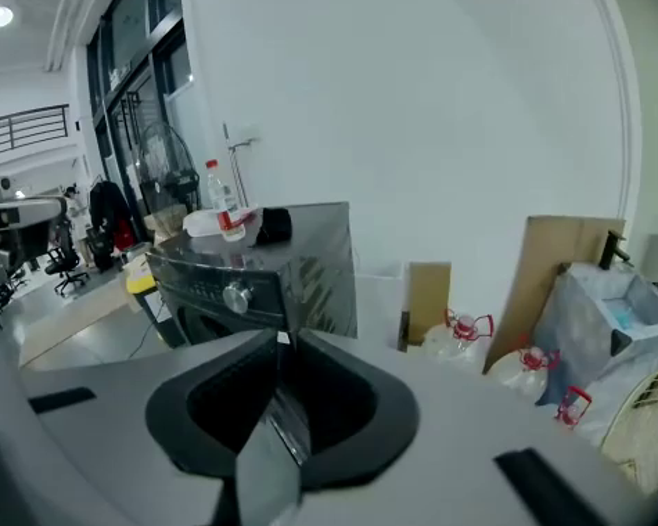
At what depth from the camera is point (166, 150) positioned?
155.5 centimetres

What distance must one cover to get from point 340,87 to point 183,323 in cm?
114.4

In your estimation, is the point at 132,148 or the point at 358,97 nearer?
the point at 358,97

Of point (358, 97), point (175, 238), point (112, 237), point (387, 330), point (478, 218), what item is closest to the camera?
point (175, 238)

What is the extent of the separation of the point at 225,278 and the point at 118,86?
3335mm

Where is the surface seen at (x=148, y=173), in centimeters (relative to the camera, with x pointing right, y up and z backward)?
(-223.0, 107.5, -186.0)

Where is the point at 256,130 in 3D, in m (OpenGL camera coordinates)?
(-0.361, 0.696, -0.920)

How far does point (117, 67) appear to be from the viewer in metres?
1.045

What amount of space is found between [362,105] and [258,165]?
62.4 cm

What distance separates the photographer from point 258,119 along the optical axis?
2.907 ft

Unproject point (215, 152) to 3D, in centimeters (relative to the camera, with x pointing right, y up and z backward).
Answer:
(-69.0, 67.8, -105.6)

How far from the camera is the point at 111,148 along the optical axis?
181.3 cm

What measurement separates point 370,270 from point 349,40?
108.2 cm

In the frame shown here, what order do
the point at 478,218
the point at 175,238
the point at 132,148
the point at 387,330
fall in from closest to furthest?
1. the point at 175,238
2. the point at 478,218
3. the point at 387,330
4. the point at 132,148

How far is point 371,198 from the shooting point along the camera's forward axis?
93.3 cm

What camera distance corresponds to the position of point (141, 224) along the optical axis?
8.215 feet

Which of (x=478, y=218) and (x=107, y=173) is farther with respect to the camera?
(x=107, y=173)

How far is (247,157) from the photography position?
3.334 ft

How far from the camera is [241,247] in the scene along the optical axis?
45.7 cm

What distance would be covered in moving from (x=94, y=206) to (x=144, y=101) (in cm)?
174.9

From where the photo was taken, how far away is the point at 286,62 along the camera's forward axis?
0.697m

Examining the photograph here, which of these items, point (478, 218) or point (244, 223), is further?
point (478, 218)

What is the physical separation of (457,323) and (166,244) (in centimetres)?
104.7
